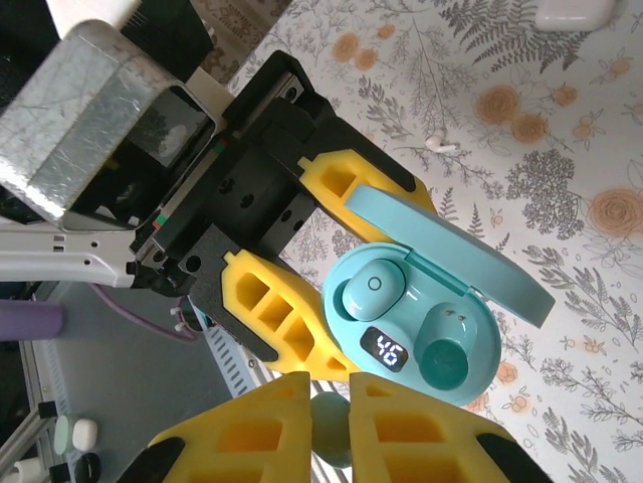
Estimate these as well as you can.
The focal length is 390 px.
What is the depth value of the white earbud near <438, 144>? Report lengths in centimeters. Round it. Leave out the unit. 40
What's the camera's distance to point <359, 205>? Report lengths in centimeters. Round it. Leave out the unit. 10
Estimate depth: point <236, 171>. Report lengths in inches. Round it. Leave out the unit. 6
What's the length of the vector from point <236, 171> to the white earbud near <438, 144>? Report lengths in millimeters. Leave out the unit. 308
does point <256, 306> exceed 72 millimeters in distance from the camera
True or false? true
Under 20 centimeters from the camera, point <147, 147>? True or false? true
